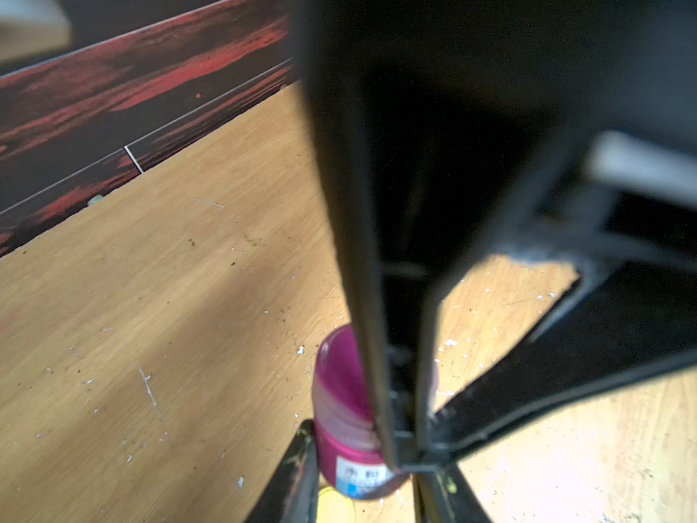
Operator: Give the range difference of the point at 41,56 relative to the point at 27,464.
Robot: 9.3 cm
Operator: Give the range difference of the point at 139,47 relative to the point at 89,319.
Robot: 8.2 cm
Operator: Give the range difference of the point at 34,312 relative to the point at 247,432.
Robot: 8.0 cm
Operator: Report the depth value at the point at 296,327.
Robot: 29.2 cm
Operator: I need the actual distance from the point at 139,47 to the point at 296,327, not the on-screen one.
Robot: 40.2 cm
